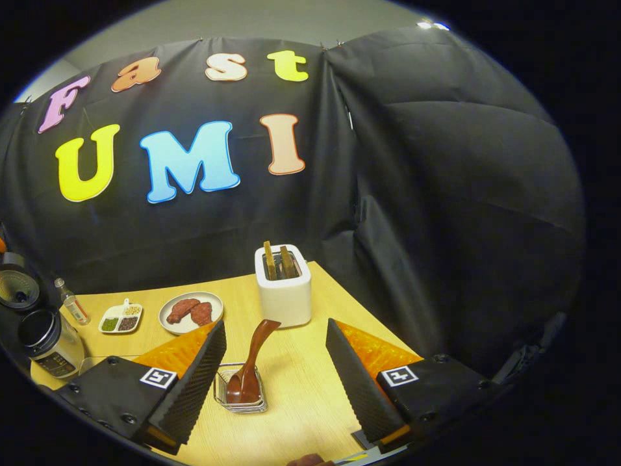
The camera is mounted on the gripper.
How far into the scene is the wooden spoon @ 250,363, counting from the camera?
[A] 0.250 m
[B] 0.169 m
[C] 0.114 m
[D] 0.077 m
[A]
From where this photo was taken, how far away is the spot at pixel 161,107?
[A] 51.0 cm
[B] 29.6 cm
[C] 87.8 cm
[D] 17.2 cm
[A]
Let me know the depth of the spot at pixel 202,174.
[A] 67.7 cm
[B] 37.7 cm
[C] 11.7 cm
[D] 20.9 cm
[A]
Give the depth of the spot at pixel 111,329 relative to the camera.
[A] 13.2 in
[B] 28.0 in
[A]
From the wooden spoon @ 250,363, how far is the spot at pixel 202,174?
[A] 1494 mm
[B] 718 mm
[B]
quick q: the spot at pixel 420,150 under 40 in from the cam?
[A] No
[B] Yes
[B]
